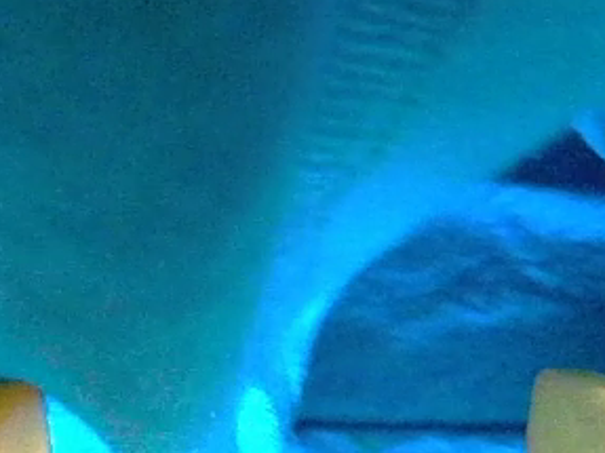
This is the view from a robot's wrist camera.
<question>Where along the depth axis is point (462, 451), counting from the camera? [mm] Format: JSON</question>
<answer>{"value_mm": 236}</answer>
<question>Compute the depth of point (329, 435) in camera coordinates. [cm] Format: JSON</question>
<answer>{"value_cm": 23.5}</answer>
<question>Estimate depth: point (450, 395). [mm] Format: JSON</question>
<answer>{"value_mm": 244}</answer>
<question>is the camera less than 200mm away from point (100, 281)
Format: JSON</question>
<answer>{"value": true}</answer>
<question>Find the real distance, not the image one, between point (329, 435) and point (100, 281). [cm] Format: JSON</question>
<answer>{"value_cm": 16.4}</answer>
